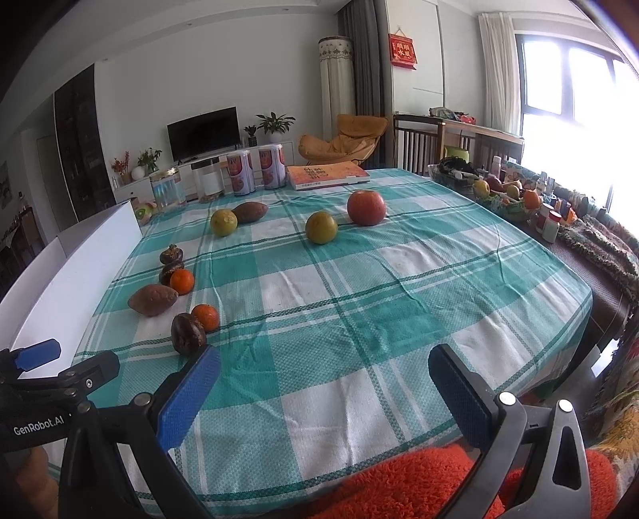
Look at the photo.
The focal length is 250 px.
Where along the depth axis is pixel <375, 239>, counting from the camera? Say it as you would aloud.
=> Three hundred eighty millimetres.
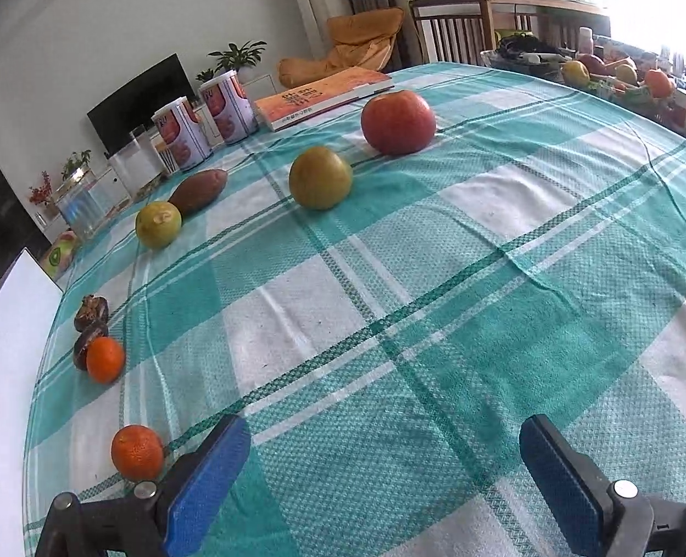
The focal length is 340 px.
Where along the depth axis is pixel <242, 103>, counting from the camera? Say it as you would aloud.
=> Four hundred eighty-one millimetres.
